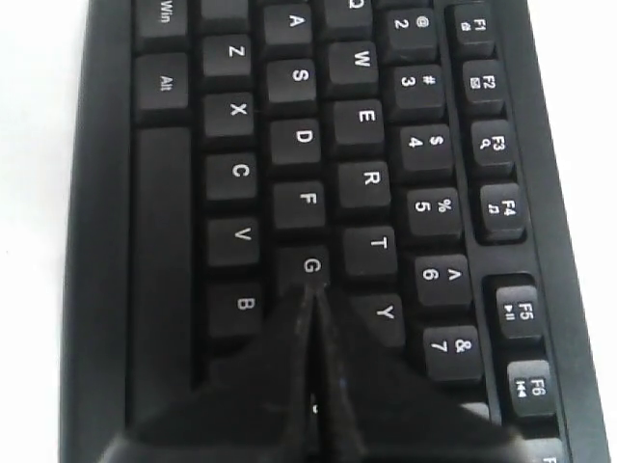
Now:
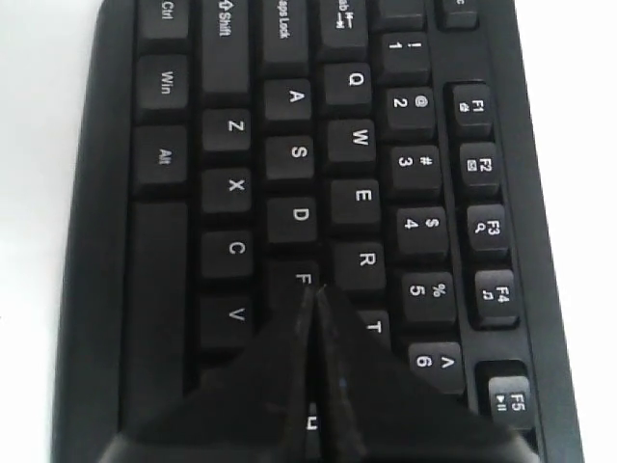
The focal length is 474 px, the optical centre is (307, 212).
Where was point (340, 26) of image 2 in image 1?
out of view
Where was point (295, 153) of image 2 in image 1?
[297, 77]
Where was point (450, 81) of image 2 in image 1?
[452, 3]
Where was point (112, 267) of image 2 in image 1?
[116, 193]
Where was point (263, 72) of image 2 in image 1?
out of view
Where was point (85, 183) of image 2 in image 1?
[87, 113]
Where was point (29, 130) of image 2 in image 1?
[30, 69]
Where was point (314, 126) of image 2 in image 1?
[315, 51]
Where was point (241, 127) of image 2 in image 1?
[242, 53]
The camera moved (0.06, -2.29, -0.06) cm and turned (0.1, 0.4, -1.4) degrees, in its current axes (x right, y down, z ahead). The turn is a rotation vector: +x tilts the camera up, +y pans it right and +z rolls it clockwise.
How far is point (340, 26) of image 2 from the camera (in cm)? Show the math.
Match in image 1: out of view, so can't triangulate
Depth ≈ 15.4 cm
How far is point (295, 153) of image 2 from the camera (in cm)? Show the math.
Match in image 1: (297, 77)
Lens distortion: small
With the camera's turn undone = (297, 77) rotated by (-0.1, -0.4, 1.4) degrees = (297, 78)
Disparity in y = 78 − 153 = -75 px
Pixels from centre = 78 − 212 = -134 px
Depth = (focal length × move down − pixels from centre × move ahead) ÷ disparity = (474 × (-2.29) − (-134) × (-0.06)) ÷ (-75) = (-1085.46 − 8.04) ÷ (-75) = -1093.5 ÷ (-75) = 14.6 cm
